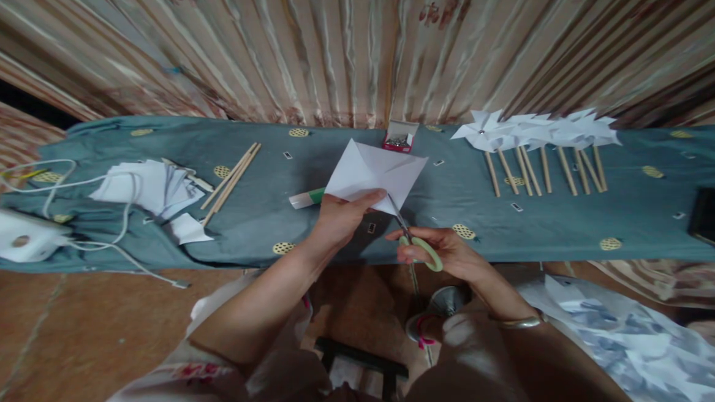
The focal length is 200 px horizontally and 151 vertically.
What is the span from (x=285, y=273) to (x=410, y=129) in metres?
0.375

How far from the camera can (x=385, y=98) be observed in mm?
646

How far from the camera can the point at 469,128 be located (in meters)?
0.417

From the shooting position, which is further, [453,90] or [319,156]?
[453,90]

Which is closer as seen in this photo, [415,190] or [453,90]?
[415,190]

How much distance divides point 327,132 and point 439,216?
313mm

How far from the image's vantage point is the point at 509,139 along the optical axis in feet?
1.323

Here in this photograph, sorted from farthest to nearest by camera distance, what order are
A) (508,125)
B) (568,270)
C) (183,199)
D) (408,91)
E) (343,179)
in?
(568,270), (408,91), (508,125), (183,199), (343,179)

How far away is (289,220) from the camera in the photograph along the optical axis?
1.065 feet

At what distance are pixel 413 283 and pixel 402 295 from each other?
0.209 feet

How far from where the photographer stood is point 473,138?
1.327 ft

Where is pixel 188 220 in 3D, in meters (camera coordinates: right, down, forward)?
(-0.278, 0.044, 0.326)

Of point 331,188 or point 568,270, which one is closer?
point 331,188

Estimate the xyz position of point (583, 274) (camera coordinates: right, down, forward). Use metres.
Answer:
(0.898, 0.389, 0.741)

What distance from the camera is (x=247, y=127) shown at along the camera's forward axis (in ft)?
1.399

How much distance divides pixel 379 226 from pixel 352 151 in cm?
16.4

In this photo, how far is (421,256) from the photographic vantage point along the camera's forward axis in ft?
0.693

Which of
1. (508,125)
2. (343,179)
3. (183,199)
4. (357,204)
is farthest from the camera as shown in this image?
(508,125)

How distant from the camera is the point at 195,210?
1.106ft

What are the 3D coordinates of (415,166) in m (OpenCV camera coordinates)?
(0.073, -0.057, 0.247)

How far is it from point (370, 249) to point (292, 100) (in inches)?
29.11

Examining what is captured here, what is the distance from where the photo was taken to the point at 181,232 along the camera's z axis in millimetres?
312

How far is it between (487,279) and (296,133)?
1.481 feet
